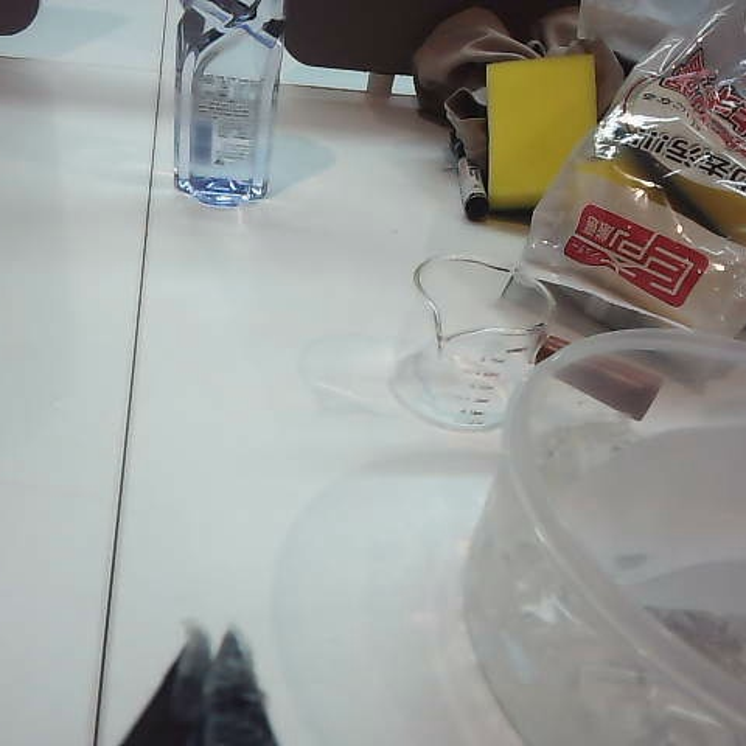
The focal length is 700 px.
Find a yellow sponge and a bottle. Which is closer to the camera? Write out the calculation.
Yellow sponge: pixel (541, 100), depth ≈ 46.9 cm
Bottle: pixel (230, 47), depth ≈ 39.0 cm
Compare the depths: 39.0 < 46.9
Closer to the camera: bottle
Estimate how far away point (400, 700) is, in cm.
20.7
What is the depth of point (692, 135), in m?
0.358
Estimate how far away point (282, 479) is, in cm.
27.0
